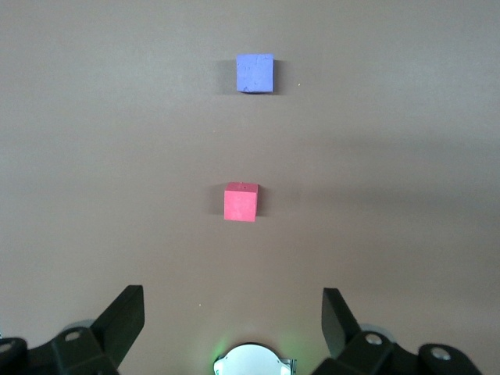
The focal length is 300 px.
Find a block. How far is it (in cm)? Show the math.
Position in the image: (254, 68)
Endpoints: (255, 54), (255, 92)
Size in the image = 92 − 54 = 38 px
True size ≈ 6.1 cm
Depth = focal length × true size ÷ size in the image = 300 × 6.1 ÷ 38 = 48.2 cm
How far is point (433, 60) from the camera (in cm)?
53.4
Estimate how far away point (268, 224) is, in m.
0.65
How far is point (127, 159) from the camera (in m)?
0.62
